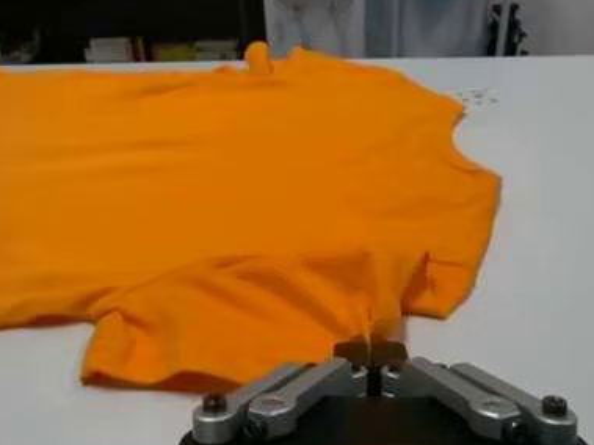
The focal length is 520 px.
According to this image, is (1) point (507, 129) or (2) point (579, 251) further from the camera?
(1) point (507, 129)

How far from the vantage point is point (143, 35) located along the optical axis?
1.945 m

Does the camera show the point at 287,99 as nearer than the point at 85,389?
No

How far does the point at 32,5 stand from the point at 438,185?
6.690 feet

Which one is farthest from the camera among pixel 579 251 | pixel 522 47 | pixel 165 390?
pixel 522 47

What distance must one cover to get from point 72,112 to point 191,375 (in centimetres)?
38.8

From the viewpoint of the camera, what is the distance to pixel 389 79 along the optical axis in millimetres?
547

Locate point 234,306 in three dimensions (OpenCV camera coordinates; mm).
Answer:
(-29, 40, 247)

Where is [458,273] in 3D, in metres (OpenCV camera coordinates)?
(0.084, 0.027, 0.263)

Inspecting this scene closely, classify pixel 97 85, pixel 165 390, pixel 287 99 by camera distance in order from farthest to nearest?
pixel 97 85 → pixel 287 99 → pixel 165 390

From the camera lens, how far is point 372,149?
40.7 centimetres

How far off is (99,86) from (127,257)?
1.119 feet

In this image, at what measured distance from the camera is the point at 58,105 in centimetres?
53.6

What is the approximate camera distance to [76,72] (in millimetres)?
626

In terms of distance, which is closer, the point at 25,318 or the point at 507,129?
the point at 25,318

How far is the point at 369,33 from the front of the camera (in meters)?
1.867

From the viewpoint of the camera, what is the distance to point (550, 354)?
8.50 inches

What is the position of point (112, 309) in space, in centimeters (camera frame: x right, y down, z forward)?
(-8.7, 4.2, 25.5)

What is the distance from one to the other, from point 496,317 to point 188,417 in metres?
0.144

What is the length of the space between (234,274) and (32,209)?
0.573 feet

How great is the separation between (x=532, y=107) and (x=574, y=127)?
0.186ft

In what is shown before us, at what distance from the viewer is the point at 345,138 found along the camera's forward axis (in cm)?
42.9

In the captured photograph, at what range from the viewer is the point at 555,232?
0.296 m
